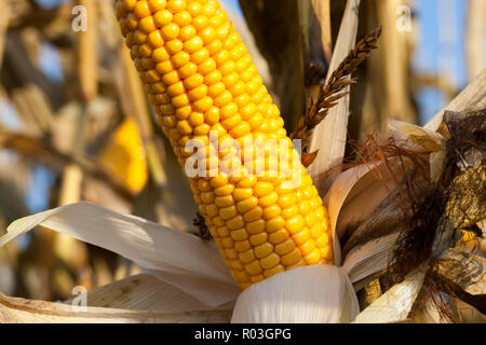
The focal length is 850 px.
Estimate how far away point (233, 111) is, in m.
0.394
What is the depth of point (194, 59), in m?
0.385
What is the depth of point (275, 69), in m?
0.550
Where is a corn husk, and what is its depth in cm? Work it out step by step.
Pixel: (299, 298)
Endpoints: (234, 306), (353, 291)
Apparent size = √((353 - 234)² + (306 - 291)²) = 120 px
Actual size ≈ 5.4 cm
Depth = focal length · actual size / apparent size = 850 · 5.4 / 120 = 38.2 cm
